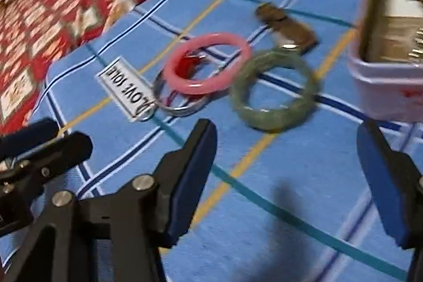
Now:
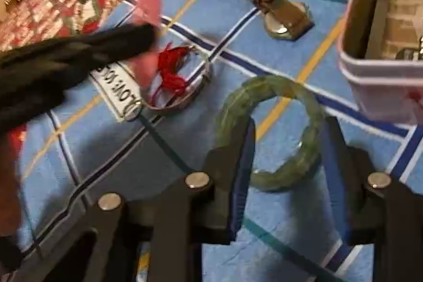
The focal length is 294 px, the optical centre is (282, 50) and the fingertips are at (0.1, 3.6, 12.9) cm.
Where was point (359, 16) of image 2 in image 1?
[364, 34]
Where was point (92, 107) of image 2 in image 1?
[101, 107]
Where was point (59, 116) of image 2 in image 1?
[65, 115]
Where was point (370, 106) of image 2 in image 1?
[373, 105]
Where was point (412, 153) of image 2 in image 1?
[405, 144]
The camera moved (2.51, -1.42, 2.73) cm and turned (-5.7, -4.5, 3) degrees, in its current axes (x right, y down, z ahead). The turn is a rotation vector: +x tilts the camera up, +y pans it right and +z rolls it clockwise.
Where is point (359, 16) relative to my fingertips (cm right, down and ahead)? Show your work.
Match in image 1: (364, 34)
Lens distortion: small
With the camera's turn undone = (364, 34) rotated by (5.7, 4.5, -3) degrees = (389, -1)
Shift in x = 389 - 359 = 30 px
Pixels from centre = 389 - 282 = 107 px
Depth = (focal length * move right - pixels from centre * move ahead) / shift = (294 * 2.51 - 107 * 2.73) / 30 = (737.94 - 292.11) / 30 = 445.83 / 30 = 14.9 cm
Right of the camera = (x - centre x) * depth / focal length = (359 - 282) * 14.9 / 294 = 3.9 cm
Down from the camera = (y - centre y) * depth / focal length = (16 - 50) * 14.9 / 294 = -1.7 cm
From the fingertips = (right, down, depth) - fingertips = (3.9, -1.7, 14.9) - (0.1, 3.6, 12.9) = (3.8, -5.3, 2.0) cm
Between the fingers? no
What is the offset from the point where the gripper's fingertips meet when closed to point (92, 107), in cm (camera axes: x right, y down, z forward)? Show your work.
Match in image 1: (101, 107)
Lens distortion: too large to triangulate
Depth by eye ≈ 22.5 cm
Right of the camera ≈ -17.5 cm
Down from the camera ≈ 5.1 cm
From the fingertips = (right, down, depth) - fingertips = (-17.5, 5.1, 22.5) - (0.1, 3.6, 12.9) = (-17.6, 1.5, 9.6) cm
Between the fingers? no
